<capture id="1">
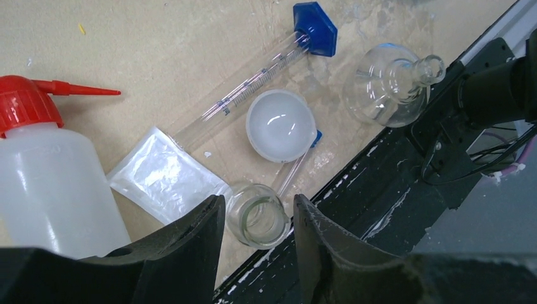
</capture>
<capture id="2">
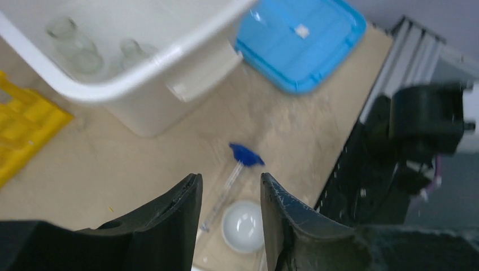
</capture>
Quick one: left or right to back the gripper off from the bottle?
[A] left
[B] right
[B]
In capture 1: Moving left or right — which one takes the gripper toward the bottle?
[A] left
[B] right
[B]
